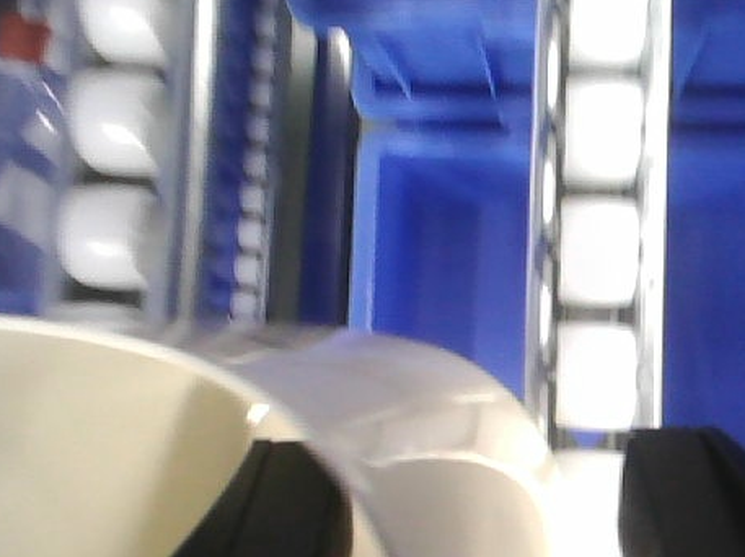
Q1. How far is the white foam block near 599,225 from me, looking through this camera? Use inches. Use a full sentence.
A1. Measured from the camera, the white foam block near 599,225 is 9 in away.

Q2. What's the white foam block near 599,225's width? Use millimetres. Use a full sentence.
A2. Edge to edge, the white foam block near 599,225 spans 22 mm.

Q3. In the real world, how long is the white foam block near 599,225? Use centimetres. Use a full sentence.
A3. Physically, the white foam block near 599,225 is about 3 cm in length.

